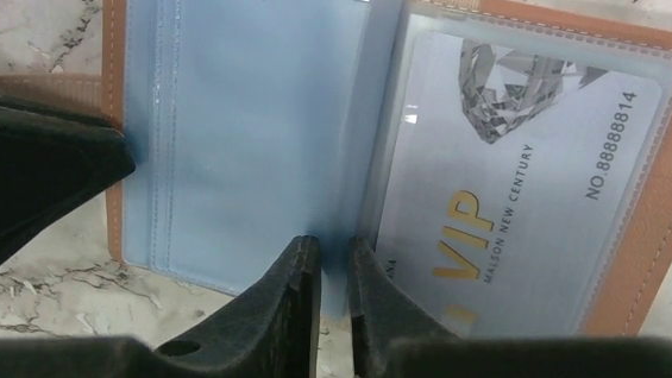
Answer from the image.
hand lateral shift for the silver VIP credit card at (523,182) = right by 4.9cm
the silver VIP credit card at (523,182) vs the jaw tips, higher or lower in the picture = higher
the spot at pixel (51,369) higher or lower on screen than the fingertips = lower
